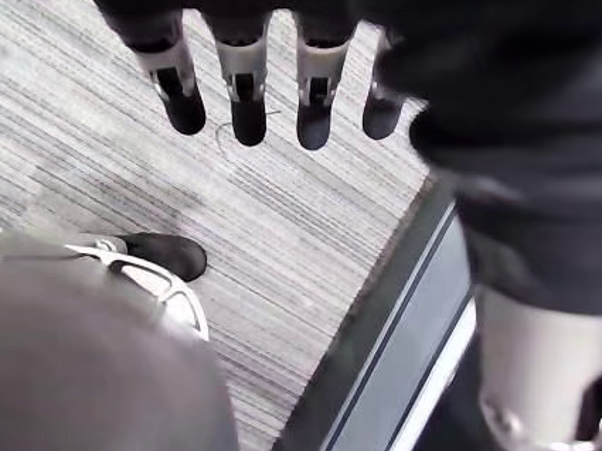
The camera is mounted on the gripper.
Q1. Distance of point column 344, row 4 from the lens?
A1. 8.3cm.

Q2. please estimate depth for point column 114, row 69
A2. 57.4cm.

Q3. how far away is point column 159, row 201 from the camera in this shot
A3. 58.4cm.

Q4. Work out how far point column 421, row 173 is from the camera's viewpoint.
A4. 69.9cm.

Q5. what depth is point column 449, row 137 at
A5. 6.7cm.

Q6. For my depth test, please say which of point column 37, row 255 and point column 548, row 321 is the farther object.
A6. Point column 37, row 255.

Q7. Please give distance of point column 449, row 137 from point column 548, row 321.
A7. 3.5cm.

